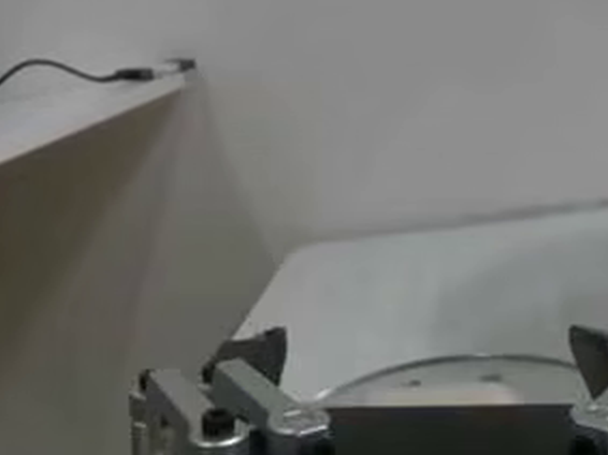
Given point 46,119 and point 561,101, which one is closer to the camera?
point 46,119

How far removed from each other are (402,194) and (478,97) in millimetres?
132

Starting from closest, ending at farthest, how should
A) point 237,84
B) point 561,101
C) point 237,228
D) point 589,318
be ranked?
point 589,318
point 561,101
point 237,84
point 237,228

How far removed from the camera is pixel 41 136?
531 millimetres

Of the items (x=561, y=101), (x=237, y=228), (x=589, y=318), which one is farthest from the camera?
(x=237, y=228)

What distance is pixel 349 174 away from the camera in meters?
0.771

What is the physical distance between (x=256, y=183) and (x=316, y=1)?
0.211 m

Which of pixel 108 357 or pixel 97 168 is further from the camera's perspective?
pixel 108 357

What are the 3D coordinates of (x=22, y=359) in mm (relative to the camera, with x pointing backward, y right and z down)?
(-960, -354, 166)

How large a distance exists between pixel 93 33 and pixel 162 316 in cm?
33.9

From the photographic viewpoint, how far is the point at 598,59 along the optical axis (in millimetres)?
663

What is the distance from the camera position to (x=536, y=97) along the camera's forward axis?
691mm

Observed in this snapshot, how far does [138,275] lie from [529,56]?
1.693 ft

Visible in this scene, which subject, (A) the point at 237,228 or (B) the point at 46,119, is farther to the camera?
(A) the point at 237,228

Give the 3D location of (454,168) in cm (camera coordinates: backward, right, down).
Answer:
(-73.8, 16.0, -6.3)

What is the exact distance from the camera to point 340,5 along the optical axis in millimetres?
711

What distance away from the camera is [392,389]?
0.483m

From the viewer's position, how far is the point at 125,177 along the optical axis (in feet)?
2.750

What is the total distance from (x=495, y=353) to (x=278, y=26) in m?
0.415

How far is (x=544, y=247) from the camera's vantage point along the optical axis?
2.126 ft

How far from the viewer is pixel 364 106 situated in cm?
74.0

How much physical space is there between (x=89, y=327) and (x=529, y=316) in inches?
22.96

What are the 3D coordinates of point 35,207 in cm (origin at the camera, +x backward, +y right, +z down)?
(-88.1, -31.4, -2.6)
